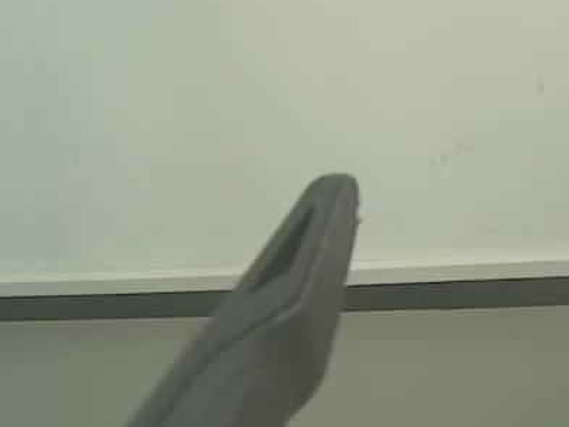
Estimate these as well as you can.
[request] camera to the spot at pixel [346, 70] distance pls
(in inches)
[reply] 28.0 in
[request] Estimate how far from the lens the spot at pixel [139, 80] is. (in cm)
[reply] 79.4 cm
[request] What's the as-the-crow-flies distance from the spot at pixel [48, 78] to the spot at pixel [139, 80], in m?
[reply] 0.099 m
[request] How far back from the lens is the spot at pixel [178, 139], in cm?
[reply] 81.7 cm
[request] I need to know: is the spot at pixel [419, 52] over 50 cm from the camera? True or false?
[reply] True
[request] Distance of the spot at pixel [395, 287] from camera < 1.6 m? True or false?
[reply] True
